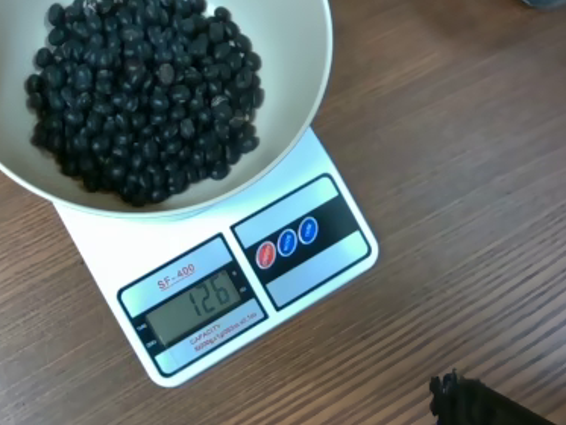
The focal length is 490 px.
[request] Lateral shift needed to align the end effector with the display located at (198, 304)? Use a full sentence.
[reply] Seen from the wrist camera, the display located at (198, 304) is offset from the fingertips by 1.1 centimeters to the left.
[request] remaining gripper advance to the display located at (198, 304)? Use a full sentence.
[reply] The gripper's remaining advance to be level with the display located at (198, 304) is 15.8 centimeters.
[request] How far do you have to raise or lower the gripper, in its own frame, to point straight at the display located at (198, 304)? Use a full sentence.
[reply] In the tool frame, the vertical correction needed to align with the display located at (198, 304) is 8.9 centimeters down.
